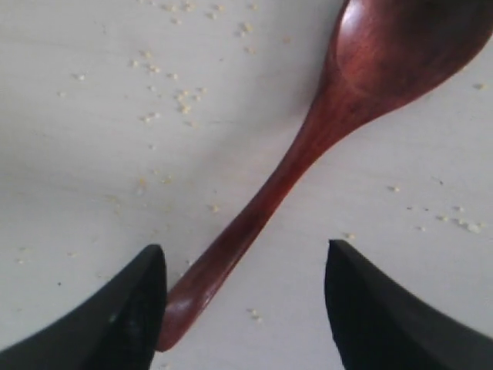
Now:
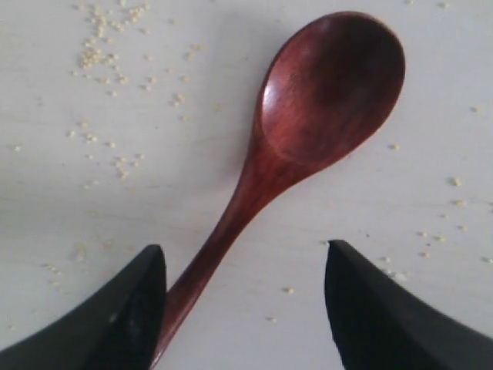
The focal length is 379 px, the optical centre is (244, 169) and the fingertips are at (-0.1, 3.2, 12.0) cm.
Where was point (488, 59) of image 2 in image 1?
out of view
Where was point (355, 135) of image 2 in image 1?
[440, 70]
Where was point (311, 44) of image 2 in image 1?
out of view
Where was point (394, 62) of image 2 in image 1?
out of view
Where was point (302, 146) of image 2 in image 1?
[379, 81]
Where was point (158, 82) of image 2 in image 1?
[225, 9]
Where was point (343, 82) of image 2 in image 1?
[432, 9]
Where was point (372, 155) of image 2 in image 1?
[455, 94]
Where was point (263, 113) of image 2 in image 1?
[339, 43]
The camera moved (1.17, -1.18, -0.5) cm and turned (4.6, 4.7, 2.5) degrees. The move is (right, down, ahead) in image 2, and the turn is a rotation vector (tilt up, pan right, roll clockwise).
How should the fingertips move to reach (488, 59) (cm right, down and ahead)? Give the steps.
Same point in image 1: out of view, so can't triangulate
Estimated depth ≈ 13.4 cm
Right of the camera ≈ 8.5 cm
Down from the camera ≈ -3.8 cm
Offset = (right, down, depth) − fingertips = (8.5, -3.8, 13.4) − (-0.1, 3.2, 12.0) = (8.6, -7.0, 1.4) cm
If I closed now, would that point be between the fingertips? no
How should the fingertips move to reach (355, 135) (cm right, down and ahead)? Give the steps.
Same point in image 1: (440, 70)
Lens distortion: small
With the camera's turn undone = (440, 70) rotated by (-4.6, -4.7, -2.5) degrees = (396, 98)
Disparity in x = 396 − 355 = 41 px
Pixels from centre = 396 − 244 = 152 px
Depth = (focal length × move right − pixels from centre × move ahead) / disparity = (379 × 1.17 − 152 × (-0.5)) / 41 = (443.43 − (-76)) / 41 = 519.43 / 41 = 12.7 cm
Right of the camera = (x − centre x) × depth / focal length = (355 − 244) × 12.7 / 379 = 3.7 cm
Down from the camera = (y − centre y) × depth / focal length = (135 − 169) × 12.7 / 379 = -1.1 cm
Offset = (right, down, depth) − fingertips = (3.7, -1.1, 12.7) − (-0.1, 3.2, 12.0) = (3.8, -4.3, 0.7) cm
If I closed now, would that point be between the fingertips? no
